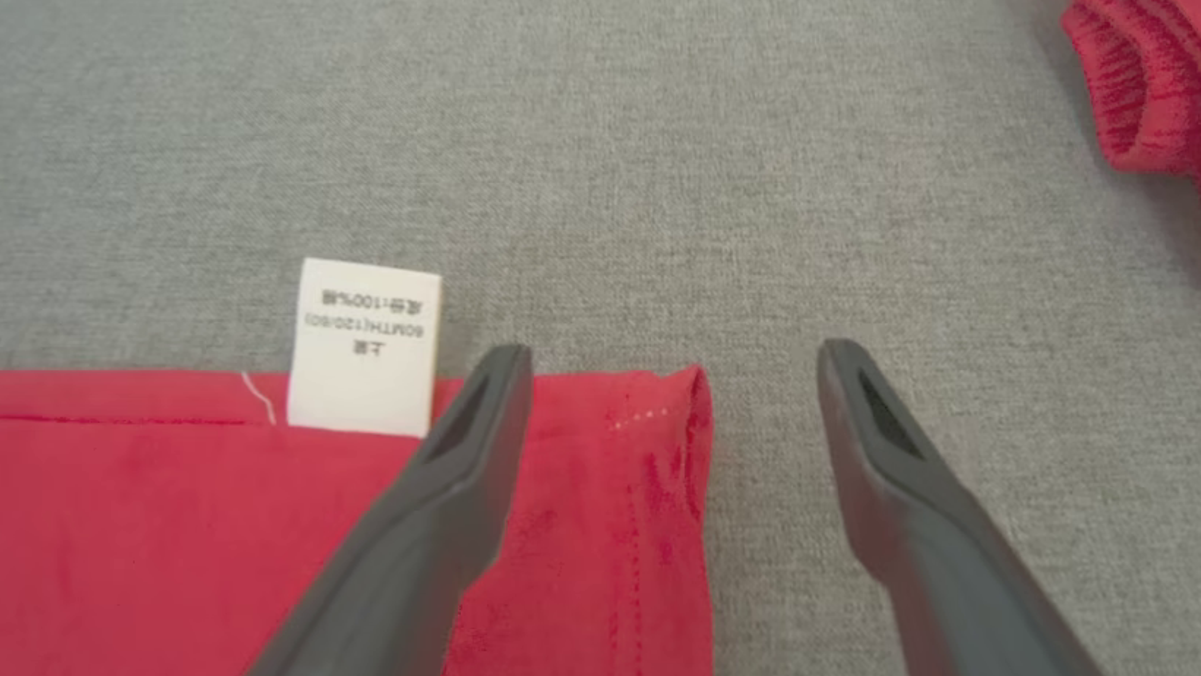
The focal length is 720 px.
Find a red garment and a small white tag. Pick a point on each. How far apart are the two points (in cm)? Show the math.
Red garment: pixel (50, 534), depth: about 13.3 cm
Small white tag: pixel (363, 370), depth: about 13.6 cm
Difference across the image: about 6.8 cm
Depth difference = 13.6 - 13.3 = 0.3 cm
Total distance = sqrt(difference across the image^2 + depth difference^2) = sqrt(6.8^2 + 0.3^2) = 6.8 cm
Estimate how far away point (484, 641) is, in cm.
12.7
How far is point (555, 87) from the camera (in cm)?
20.1
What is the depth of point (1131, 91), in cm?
17.9
